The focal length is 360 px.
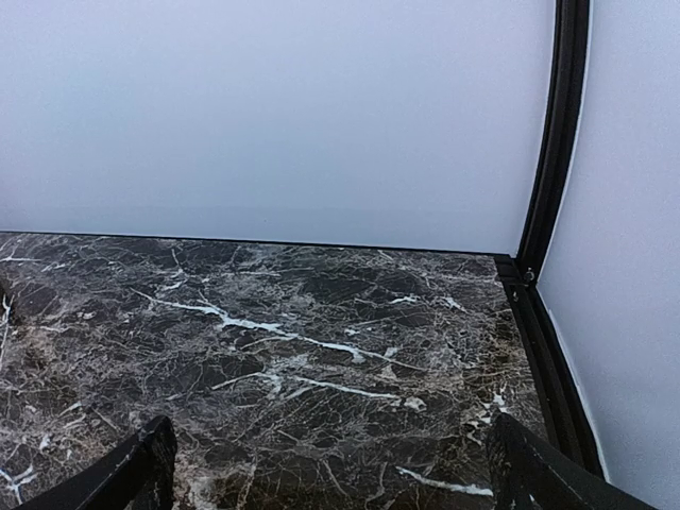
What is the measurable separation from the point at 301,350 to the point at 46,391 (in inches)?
9.83

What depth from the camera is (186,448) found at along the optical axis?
0.731 feet

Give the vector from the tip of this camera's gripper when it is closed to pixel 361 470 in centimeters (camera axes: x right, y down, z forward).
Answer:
(2.1, 8.9, 11.8)

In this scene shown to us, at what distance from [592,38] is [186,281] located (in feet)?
1.724

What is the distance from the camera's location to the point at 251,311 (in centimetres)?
35.2

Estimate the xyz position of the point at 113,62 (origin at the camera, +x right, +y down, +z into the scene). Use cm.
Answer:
(-29.7, -26.5, 38.8)

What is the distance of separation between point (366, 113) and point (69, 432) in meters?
0.433

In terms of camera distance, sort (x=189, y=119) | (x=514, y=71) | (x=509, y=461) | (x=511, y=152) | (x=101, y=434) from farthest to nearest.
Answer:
(x=189, y=119) > (x=511, y=152) > (x=514, y=71) > (x=101, y=434) > (x=509, y=461)

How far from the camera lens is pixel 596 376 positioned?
260 millimetres

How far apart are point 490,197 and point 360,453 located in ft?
1.104

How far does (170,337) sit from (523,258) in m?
0.424

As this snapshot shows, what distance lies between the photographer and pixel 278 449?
22.6 cm

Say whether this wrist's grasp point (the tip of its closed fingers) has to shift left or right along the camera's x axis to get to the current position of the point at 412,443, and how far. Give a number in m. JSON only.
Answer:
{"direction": "right", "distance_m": 0.057}

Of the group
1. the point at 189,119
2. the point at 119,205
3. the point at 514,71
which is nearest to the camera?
the point at 514,71

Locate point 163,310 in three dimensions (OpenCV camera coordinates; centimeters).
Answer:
(-17.5, 5.7, 35.2)

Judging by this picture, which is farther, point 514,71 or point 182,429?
point 514,71

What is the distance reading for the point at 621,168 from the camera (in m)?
0.248

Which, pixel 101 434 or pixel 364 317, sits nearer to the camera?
pixel 101 434

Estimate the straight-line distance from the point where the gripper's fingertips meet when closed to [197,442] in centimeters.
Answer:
18.5

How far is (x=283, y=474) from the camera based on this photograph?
21.0 cm

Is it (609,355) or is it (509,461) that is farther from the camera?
(609,355)

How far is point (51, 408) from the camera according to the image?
23.6 centimetres

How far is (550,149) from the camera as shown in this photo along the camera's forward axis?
13.95 inches

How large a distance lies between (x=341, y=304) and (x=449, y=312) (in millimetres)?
107

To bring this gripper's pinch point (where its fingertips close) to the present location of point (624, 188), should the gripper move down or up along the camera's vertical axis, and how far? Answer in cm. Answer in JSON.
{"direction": "up", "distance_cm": 11.1}

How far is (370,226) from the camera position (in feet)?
1.540

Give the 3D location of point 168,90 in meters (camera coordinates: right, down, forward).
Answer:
(-0.208, -0.213, 0.405)
